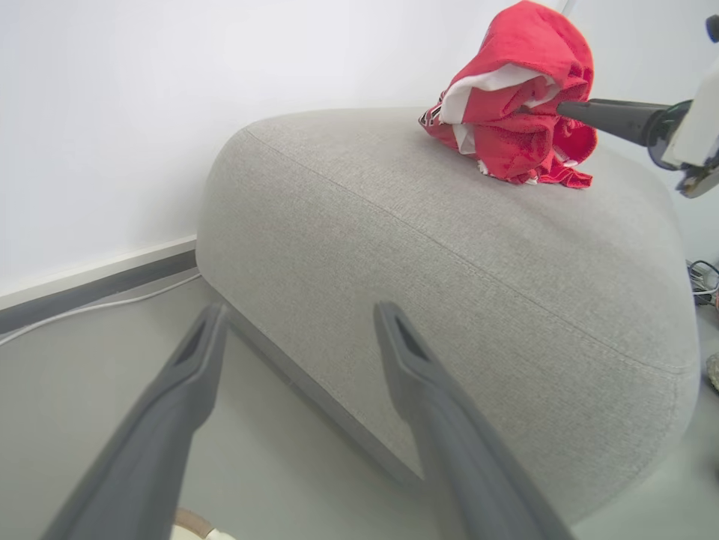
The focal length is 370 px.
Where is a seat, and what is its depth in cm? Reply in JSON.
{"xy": [428, 247], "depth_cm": 32.8}
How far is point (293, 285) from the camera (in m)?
0.419
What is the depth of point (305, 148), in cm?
41.5
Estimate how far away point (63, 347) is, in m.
0.530
